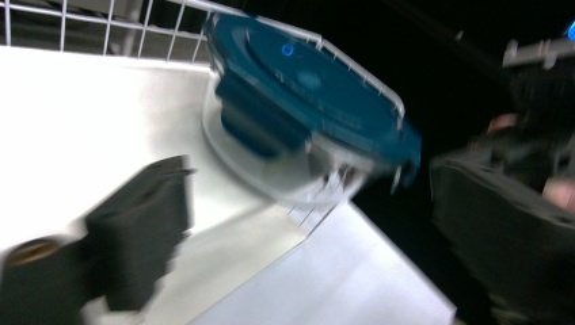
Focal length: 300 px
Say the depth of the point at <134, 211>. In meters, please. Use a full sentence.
The camera is separated from the point at <134, 211> by 0.065 meters.
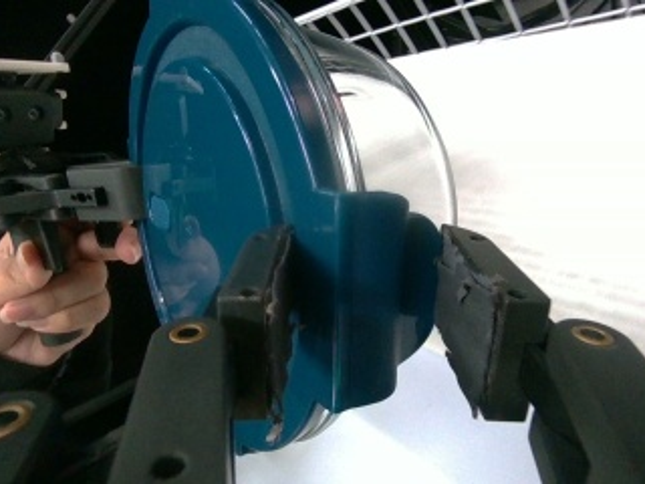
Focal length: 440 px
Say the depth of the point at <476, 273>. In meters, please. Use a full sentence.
The camera is separated from the point at <476, 273> by 0.077 meters.
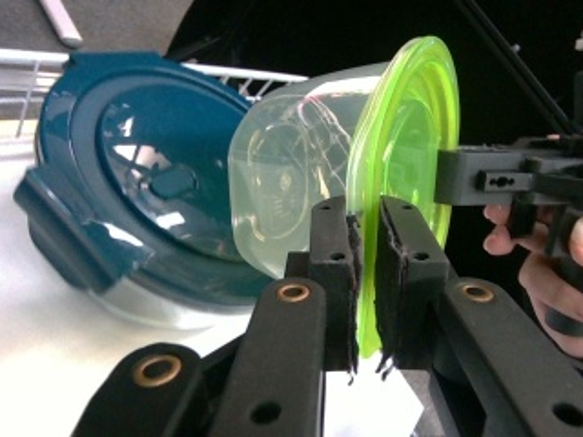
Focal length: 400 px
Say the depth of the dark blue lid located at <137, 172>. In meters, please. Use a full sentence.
The camera is separated from the dark blue lid located at <137, 172> by 0.172 meters.
